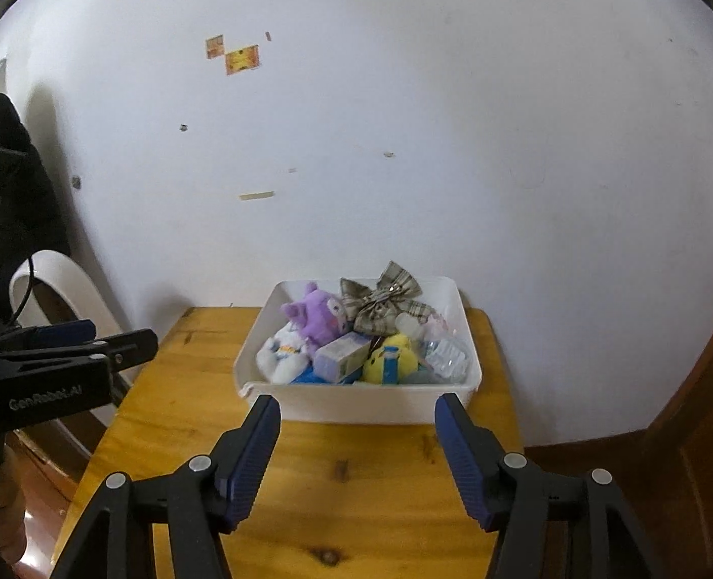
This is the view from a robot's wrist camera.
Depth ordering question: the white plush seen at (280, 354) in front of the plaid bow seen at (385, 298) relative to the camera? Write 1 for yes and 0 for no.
1
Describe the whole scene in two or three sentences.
A wooden table stands against a white wall that has a few marks and scraps of tape on it. On the table is a white bin holding soft toys, a plaid bow, a small box and a clear plastic item. Black gripper fingers reach in from the bottom, and another black device and part of a white chair are visible on the left.
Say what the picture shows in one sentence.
A white bin filled with plush toys, a plaid bow and other small items sits on a wooden table against a pale wall, with black gripper fingers in the foreground.
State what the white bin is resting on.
The white bin is on the wooden table.
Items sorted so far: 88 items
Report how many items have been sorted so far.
So far, 88 items have been sorted.
